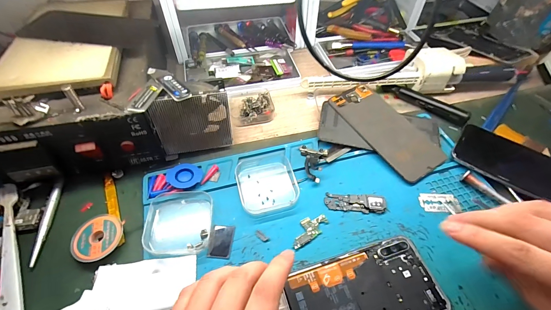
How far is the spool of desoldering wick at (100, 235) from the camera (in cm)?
26.3
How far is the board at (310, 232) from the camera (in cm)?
27.7
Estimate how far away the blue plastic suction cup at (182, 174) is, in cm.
30.5
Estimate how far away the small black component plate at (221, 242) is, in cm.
26.7
